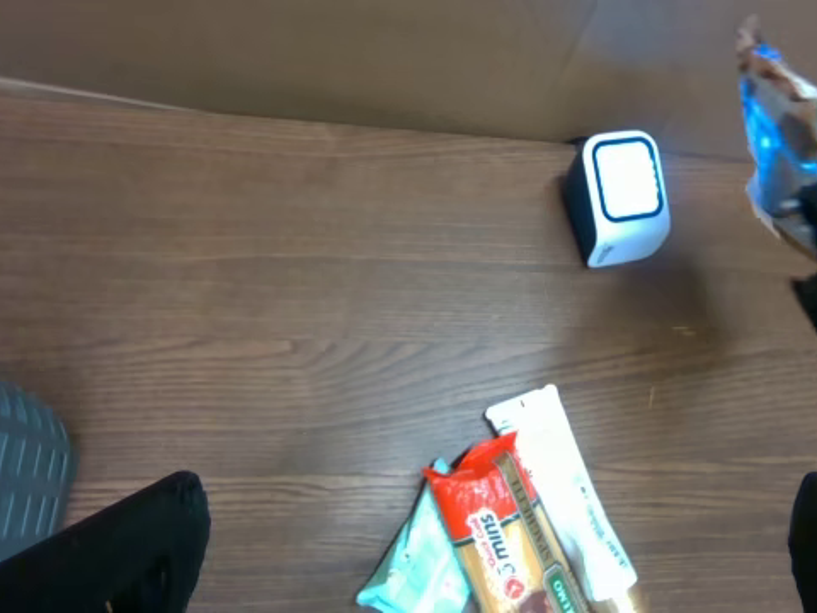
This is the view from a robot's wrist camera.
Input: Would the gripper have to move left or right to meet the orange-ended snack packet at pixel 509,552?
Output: right
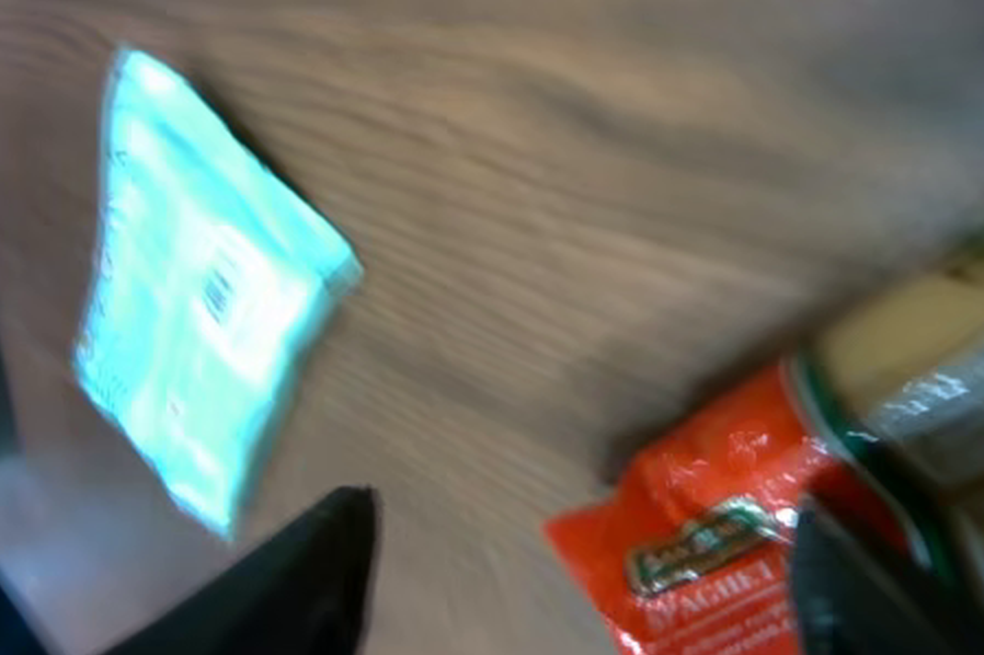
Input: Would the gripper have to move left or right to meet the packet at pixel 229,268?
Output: left
